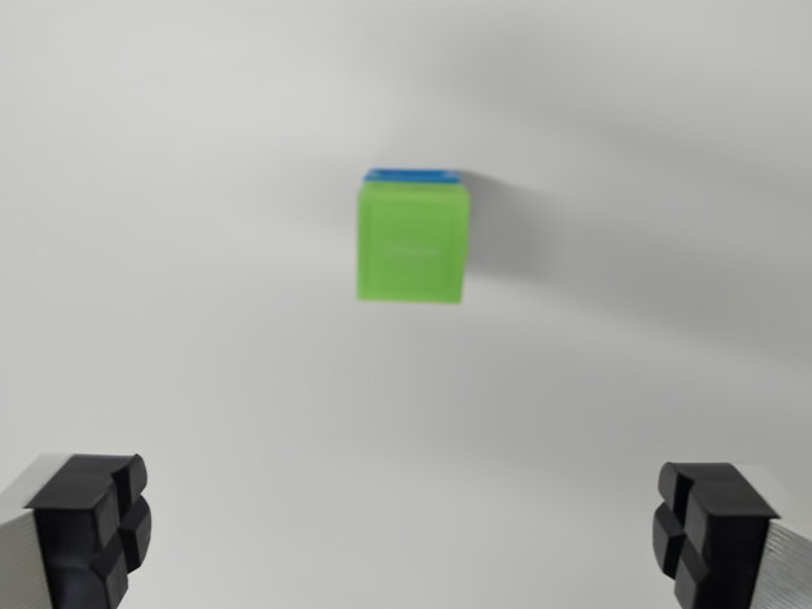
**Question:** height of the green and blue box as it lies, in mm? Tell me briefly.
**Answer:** The green and blue box rises 106 millimeters from the table.

